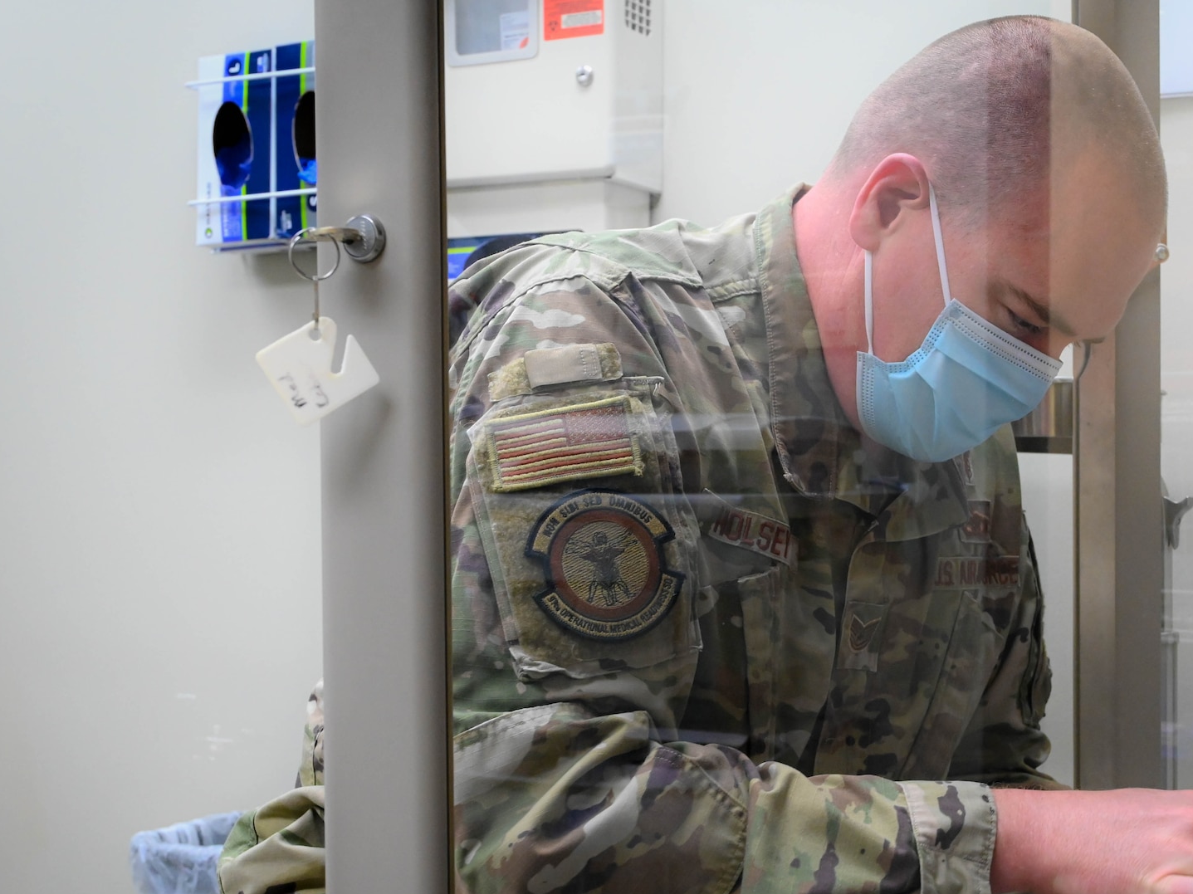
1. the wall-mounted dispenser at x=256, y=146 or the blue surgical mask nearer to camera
Should be the blue surgical mask.
